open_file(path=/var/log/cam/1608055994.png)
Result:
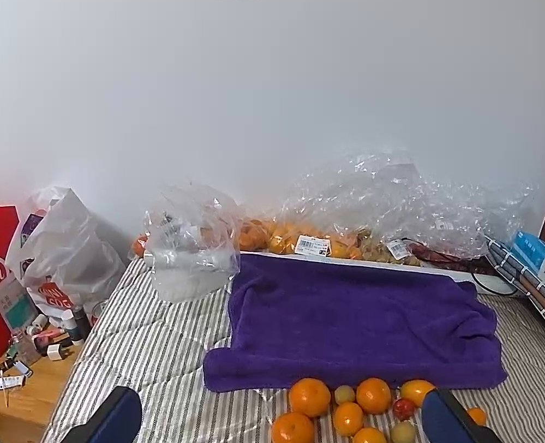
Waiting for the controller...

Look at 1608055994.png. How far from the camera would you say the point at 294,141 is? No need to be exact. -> 63 centimeters
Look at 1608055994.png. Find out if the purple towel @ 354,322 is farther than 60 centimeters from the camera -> Nope
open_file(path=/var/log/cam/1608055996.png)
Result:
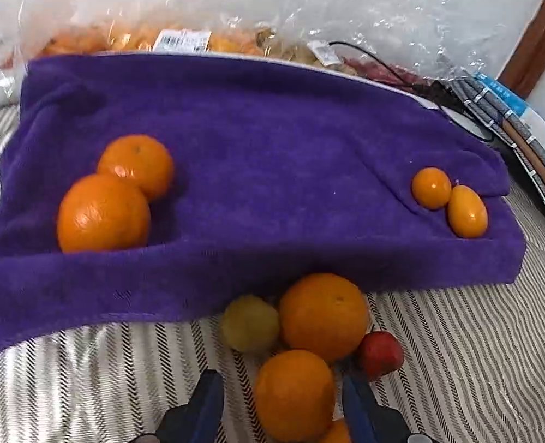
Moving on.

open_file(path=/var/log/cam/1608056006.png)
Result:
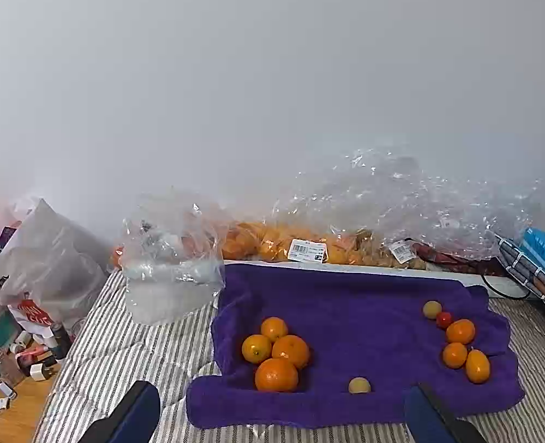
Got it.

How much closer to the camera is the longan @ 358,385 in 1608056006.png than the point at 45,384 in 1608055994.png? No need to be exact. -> 18 centimeters
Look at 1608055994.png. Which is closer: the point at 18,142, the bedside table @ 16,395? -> The bedside table @ 16,395
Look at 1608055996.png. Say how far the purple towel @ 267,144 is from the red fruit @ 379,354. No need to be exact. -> 17 centimeters
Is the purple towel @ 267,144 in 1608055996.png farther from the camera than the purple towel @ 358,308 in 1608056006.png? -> Nope
